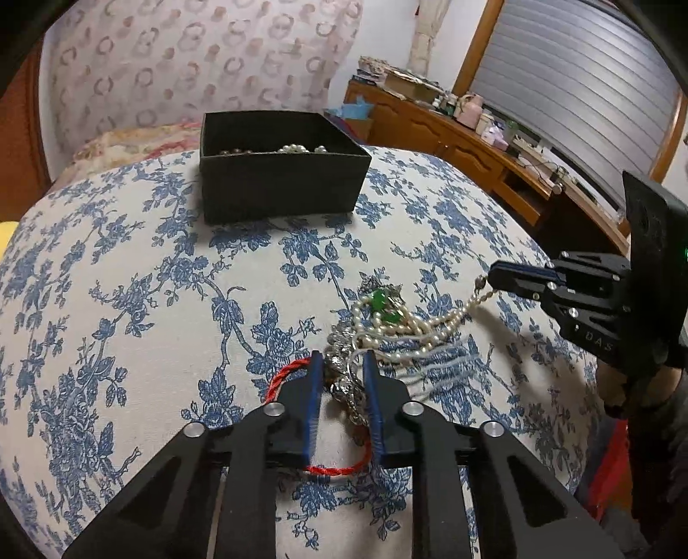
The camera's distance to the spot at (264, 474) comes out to 5 centimeters.
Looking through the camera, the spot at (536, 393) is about 15 centimeters away.
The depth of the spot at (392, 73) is 132 centimeters.
